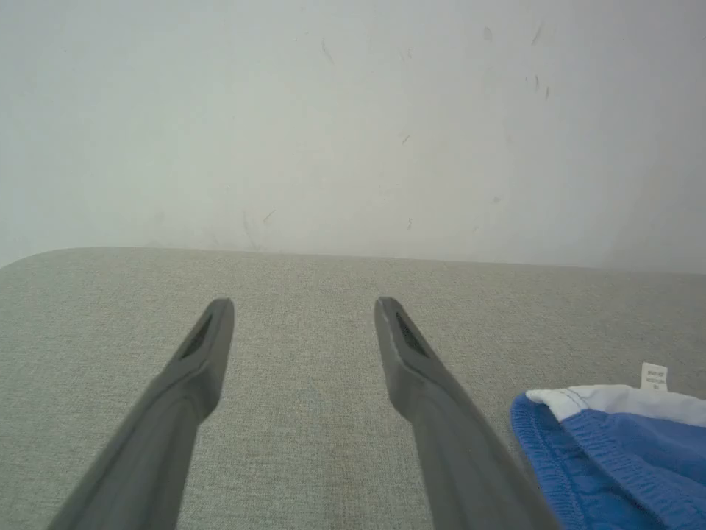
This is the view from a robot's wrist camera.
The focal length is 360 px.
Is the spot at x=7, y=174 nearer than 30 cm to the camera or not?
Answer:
No
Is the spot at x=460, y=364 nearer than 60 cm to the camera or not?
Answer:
Yes
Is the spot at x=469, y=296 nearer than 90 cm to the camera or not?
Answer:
Yes
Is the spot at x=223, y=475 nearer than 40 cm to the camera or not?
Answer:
Yes
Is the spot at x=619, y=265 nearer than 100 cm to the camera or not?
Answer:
Yes
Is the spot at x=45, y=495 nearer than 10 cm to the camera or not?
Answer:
No
